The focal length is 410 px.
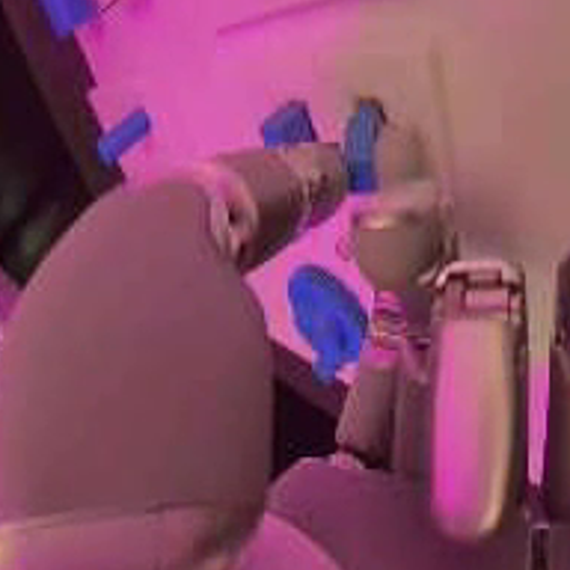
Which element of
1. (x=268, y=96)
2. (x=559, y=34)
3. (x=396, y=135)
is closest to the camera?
(x=559, y=34)

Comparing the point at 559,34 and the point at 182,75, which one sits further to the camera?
the point at 182,75

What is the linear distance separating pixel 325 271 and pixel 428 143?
0.115m

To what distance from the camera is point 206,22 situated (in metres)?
0.165

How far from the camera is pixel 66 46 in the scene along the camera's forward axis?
1.158 feet

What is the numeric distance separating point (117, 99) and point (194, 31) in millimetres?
150

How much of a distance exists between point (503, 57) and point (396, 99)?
3.8 centimetres

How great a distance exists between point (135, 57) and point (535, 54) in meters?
0.238

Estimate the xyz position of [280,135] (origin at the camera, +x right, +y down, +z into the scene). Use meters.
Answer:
(-0.002, -0.045, 0.147)

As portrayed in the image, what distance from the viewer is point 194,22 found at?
0.570 feet

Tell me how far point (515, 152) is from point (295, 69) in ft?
0.281

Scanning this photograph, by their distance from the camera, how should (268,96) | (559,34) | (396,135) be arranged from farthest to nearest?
(268,96)
(396,135)
(559,34)

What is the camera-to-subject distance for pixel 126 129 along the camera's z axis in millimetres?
249

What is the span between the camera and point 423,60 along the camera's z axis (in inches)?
4.28

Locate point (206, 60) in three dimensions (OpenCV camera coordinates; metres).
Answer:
(-0.040, -0.088, 0.185)

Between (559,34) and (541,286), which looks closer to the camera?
(559,34)

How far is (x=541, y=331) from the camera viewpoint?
0.137m

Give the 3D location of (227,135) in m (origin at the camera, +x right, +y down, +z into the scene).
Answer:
(-0.032, -0.064, 0.209)

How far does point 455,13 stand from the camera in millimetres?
95

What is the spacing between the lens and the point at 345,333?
0.763 ft

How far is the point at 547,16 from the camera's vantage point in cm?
7.8

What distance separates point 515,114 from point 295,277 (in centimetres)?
16.3
